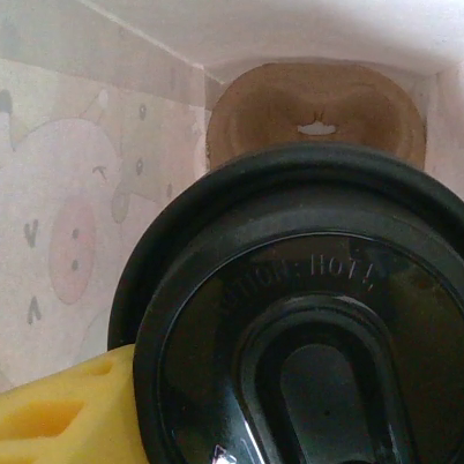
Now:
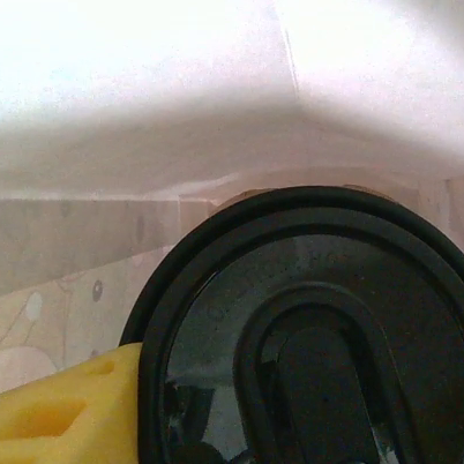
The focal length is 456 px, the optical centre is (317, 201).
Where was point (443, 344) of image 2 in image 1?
moved
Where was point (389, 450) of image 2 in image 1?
moved
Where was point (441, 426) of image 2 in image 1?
moved
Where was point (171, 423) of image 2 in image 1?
moved
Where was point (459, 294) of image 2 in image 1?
moved
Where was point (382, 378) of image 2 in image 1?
moved
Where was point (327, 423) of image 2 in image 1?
moved
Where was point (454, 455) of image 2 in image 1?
moved
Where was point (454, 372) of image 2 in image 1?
moved
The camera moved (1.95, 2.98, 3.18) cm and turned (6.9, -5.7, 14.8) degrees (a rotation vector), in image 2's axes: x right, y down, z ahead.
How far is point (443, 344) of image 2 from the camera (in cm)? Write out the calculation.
In image 1: it moved, so can't triangulate
Depth by eye ≈ 8.4 cm
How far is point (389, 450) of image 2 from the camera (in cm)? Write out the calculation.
In image 1: it moved, so can't triangulate
Depth by eye ≈ 7.9 cm
